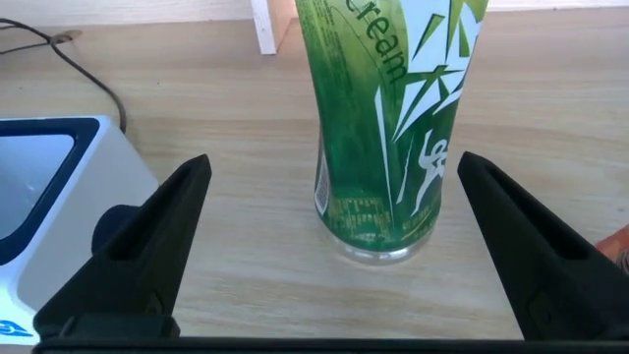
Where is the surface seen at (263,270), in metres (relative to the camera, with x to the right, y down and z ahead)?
(-0.029, 0.055, 0.187)

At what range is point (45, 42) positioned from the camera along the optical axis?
1.440 ft

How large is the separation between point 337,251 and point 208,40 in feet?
1.092

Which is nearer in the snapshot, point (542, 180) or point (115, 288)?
point (115, 288)

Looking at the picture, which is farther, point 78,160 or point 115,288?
point 78,160

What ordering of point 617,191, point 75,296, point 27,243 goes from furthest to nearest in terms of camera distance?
point 617,191 → point 27,243 → point 75,296

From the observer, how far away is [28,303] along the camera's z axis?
0.447 feet

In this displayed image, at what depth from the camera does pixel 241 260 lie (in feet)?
0.631

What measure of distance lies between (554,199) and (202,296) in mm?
224

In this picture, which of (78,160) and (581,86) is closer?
(78,160)

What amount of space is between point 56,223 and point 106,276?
0.109 m

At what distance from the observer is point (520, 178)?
215 millimetres

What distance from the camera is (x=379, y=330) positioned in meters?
0.160

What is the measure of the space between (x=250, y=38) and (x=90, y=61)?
0.197 m

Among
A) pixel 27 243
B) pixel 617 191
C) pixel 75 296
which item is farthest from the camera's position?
pixel 617 191

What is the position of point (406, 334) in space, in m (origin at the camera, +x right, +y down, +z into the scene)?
(0.046, 0.078, 0.157)

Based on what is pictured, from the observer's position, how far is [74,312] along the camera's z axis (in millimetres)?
62

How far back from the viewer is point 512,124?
0.250 meters

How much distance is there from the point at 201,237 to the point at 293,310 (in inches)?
3.03

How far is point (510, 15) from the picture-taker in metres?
0.371

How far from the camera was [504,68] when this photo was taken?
301mm

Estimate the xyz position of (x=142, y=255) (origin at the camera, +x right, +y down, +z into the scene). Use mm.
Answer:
(-41, 19, 76)

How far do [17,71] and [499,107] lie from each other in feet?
1.778
